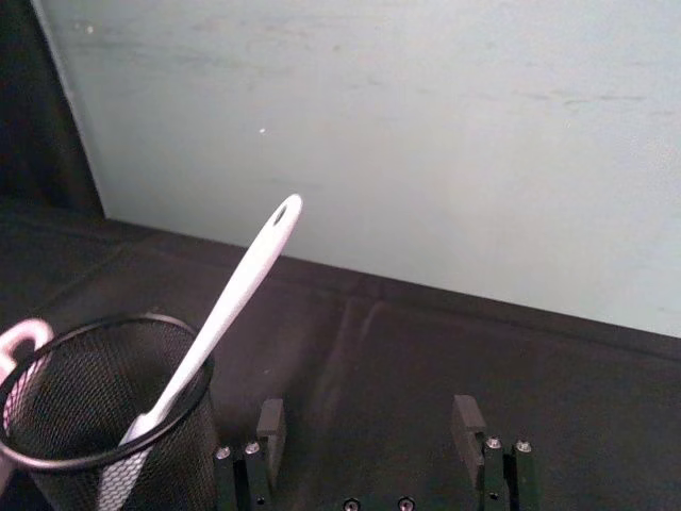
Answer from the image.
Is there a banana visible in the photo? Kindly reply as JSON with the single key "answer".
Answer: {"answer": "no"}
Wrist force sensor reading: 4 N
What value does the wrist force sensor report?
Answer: The wrist force sensor reports 4 N.
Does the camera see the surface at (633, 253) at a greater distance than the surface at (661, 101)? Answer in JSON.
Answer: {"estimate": true}
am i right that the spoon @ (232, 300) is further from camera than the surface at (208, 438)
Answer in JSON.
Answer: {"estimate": false}
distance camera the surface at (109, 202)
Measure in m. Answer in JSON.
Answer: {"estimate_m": 0.958}
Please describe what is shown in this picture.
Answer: A black mesh container holding a white-handled utensil stands on a dark cloth beside a curved pink object, with a pale grey panel behind and two gripper fingers at the bottom edge.
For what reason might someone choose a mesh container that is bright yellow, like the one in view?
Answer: The mesh container is black, not yellow.
